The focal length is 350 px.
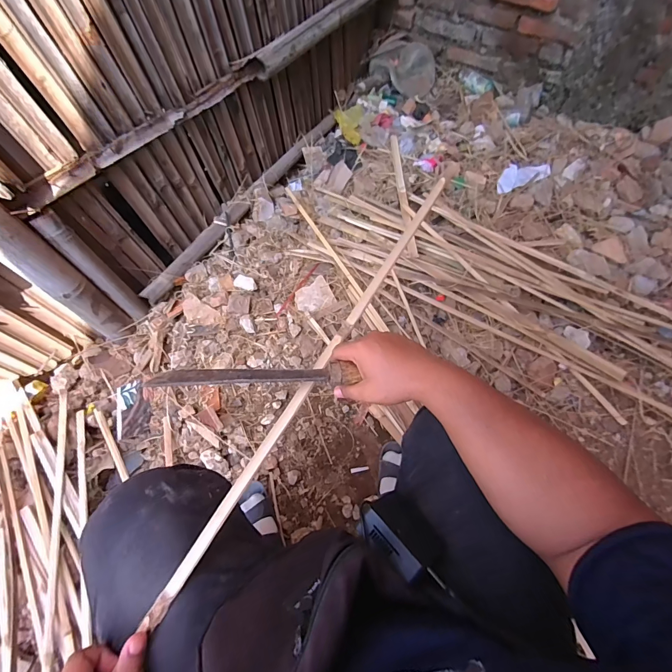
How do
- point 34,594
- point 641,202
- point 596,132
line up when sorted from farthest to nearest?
point 596,132
point 641,202
point 34,594

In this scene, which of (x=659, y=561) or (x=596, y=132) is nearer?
(x=659, y=561)

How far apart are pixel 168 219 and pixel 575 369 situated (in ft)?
3.598

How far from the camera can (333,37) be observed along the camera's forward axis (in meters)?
1.185

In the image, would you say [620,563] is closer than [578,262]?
Yes

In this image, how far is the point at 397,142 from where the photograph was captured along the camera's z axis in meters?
1.205

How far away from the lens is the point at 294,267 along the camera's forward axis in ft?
3.359

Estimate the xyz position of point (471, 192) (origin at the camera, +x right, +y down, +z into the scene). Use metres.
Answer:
(0.425, -0.449, 1.094)

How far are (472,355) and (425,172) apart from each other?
2.098 feet

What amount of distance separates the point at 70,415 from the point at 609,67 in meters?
1.864

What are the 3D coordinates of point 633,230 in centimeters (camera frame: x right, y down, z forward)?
(84.9, -30.3, 99.5)

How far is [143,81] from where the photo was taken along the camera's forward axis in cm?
74.1

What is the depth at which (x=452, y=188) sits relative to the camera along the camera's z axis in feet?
3.662

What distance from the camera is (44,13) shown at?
582 mm

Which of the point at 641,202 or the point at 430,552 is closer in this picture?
the point at 430,552

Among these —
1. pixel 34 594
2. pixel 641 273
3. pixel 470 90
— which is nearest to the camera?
pixel 34 594

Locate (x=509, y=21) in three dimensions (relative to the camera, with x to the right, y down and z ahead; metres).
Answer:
(0.598, -1.082, 1.198)

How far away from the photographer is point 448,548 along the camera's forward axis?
1.242 ft

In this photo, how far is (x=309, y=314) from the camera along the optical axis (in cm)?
95.3

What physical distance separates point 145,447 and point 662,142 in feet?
5.986

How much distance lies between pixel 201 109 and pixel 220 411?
74.1 centimetres

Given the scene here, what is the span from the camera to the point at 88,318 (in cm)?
81.8

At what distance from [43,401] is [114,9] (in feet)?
2.715
